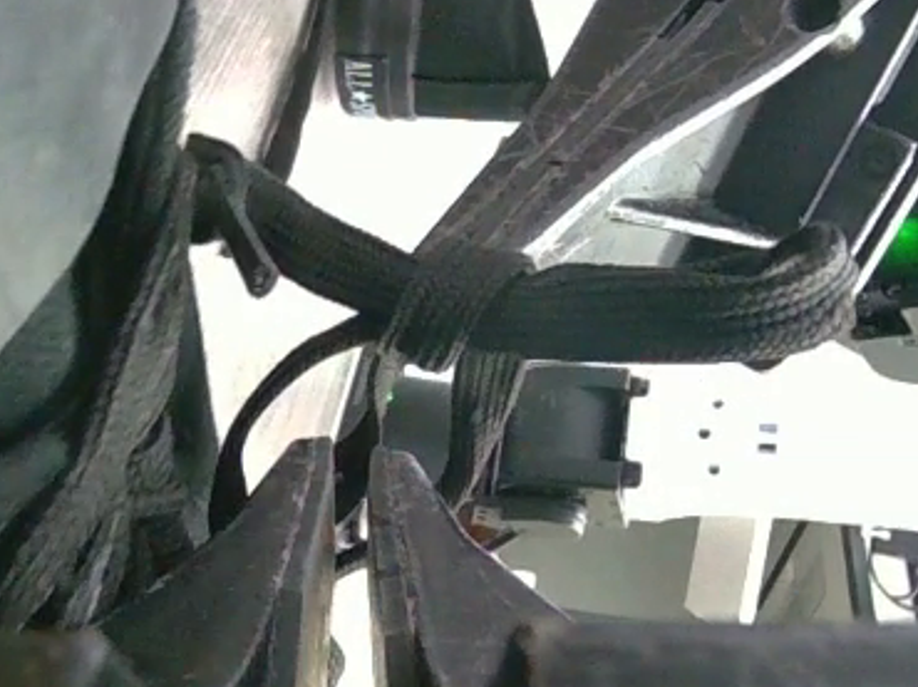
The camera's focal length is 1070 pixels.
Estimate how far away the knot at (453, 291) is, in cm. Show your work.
Physical size: about 1.9 cm
Edges: (403, 354), (489, 248)
Size in pixels = sqrt((489 - 403)^2 + (354 - 248)^2) = 136 px
Distance from the camera = focal length * physical size / size in pixels = 1070 * 1.9 / 136 = 14.9 cm
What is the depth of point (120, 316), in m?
0.077
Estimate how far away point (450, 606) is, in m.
0.085
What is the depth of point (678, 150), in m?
0.176
